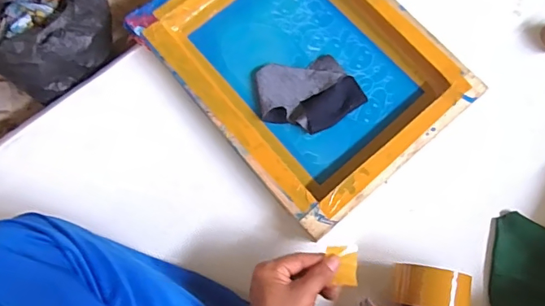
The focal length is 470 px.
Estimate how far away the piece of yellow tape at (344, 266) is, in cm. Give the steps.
Edges: (341, 245), (341, 286)
Real size ≈ 4.7 cm
Apparent size = 286 − 245 = 41 px
Depth = focal length × real size ÷ apparent size = 470 × 4.7 ÷ 41 = 53.9 cm
